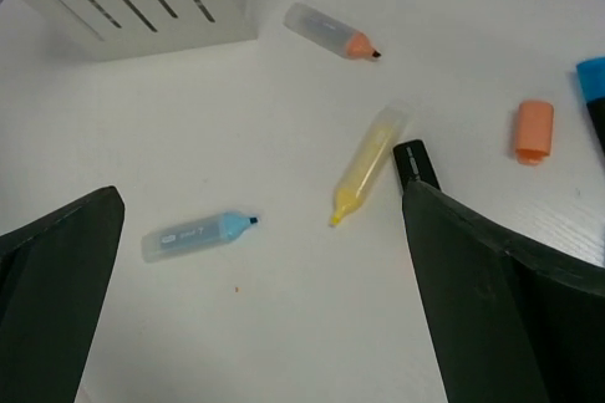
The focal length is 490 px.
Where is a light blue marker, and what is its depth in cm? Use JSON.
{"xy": [217, 230], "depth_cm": 39.6}
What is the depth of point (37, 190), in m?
0.49
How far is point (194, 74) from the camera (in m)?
0.49
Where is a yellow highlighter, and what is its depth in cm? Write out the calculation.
Position in the image: (389, 125)
Edges: (332, 226), (401, 102)
Span in pixels = √((401 − 332)² + (226 − 102)²) = 142 px
Physical span ≈ 11.6 cm
Distance = focal length × physical span ÷ span in pixels = 490 × 11.6 ÷ 142 = 40.0 cm
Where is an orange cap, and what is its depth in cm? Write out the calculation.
Position in the image: (534, 115)
Edges: (531, 165), (536, 101)
Span in pixels = √((536 − 531)² + (165 − 101)²) = 64 px
Physical span ≈ 4.5 cm
Distance = focal length × physical span ÷ span in pixels = 490 × 4.5 ÷ 64 = 34.5 cm
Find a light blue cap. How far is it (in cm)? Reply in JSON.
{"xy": [601, 81], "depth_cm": 34.5}
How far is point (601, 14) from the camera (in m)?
0.38
